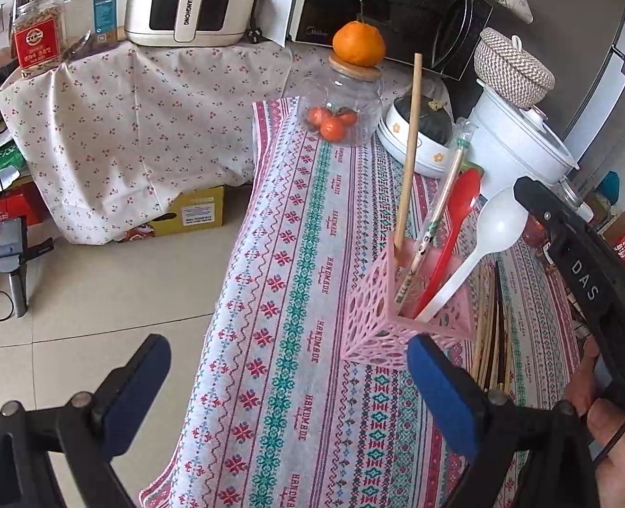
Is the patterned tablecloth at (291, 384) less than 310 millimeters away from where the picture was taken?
yes
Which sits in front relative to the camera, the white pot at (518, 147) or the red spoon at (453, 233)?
the red spoon
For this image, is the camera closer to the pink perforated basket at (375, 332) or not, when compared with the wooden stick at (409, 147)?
no
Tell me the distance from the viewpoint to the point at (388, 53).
470 millimeters
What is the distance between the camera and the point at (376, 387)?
242 millimeters
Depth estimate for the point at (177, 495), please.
145 millimeters
